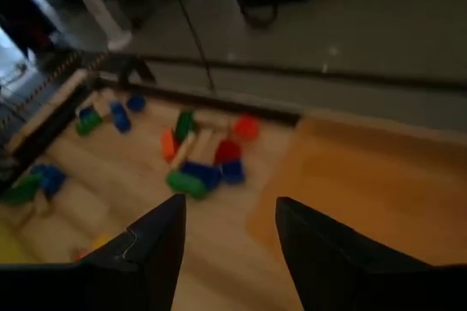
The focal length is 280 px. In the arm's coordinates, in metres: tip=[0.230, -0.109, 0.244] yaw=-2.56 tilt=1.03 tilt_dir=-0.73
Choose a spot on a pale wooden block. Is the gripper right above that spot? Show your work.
Pale wooden block: at (184, 148)
Spot straight below the gripper: (310, 303)
Offset right in the picture ~ -0.158 m
Offset up in the picture ~ 0.245 m
Picture right, in the arm's axes = (cos(yaw), sin(yaw)) = (cos(-2.56), sin(-2.56)) = (-0.836, -0.549)
Picture up, in the arm's axes = (-sin(yaw), cos(yaw)) = (0.549, -0.836)
Move = offset right * picture right + offset up * picture up = -0.158 * (-0.836, -0.549) + 0.245 * (0.549, -0.836) = (0.267, -0.118) m
Target = tip + move = (0.230, -0.109) + (0.267, -0.118) = (0.497, -0.227) m
Length of the move = sqrt(0.267**2 + (-0.118)**2) = 0.292 m
Lined up (within 0.02 m)? 0.292 >= 0.02, so no
